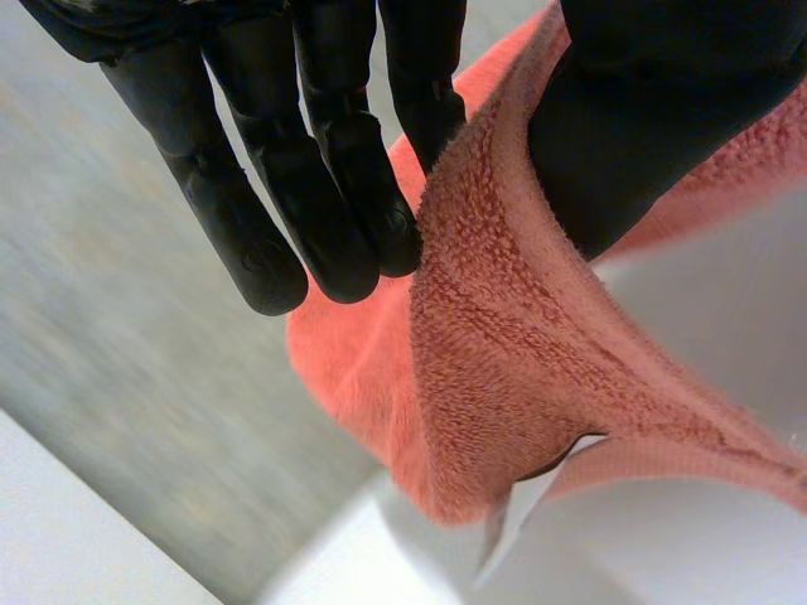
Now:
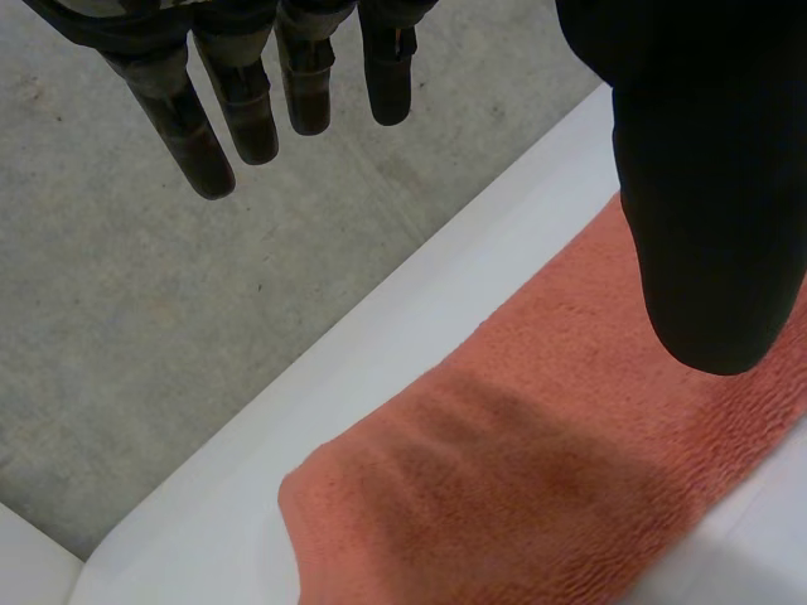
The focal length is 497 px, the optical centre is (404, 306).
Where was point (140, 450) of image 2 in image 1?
[296, 509]
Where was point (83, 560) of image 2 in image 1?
out of view
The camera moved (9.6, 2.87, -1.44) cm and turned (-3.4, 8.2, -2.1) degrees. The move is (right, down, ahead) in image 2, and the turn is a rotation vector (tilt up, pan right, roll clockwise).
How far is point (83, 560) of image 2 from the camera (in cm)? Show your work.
Same point in image 1: out of view, so can't triangulate
Depth by eye ≈ 57.2 cm
